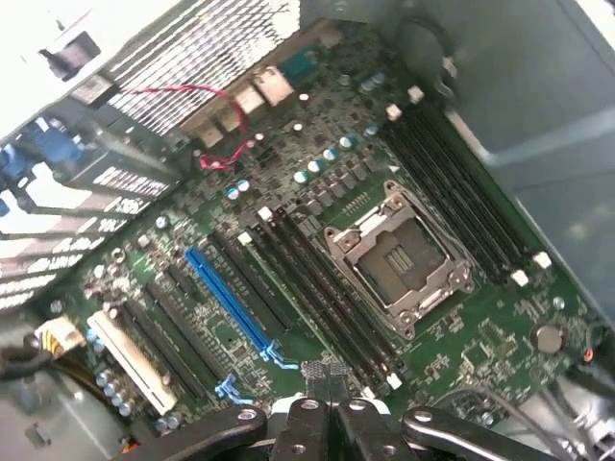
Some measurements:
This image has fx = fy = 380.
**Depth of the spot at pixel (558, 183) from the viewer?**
About 22.1 centimeters from the camera.

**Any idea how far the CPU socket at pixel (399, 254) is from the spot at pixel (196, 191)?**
15.6 centimeters

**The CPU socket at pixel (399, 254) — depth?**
I'd say 27.7 centimeters.

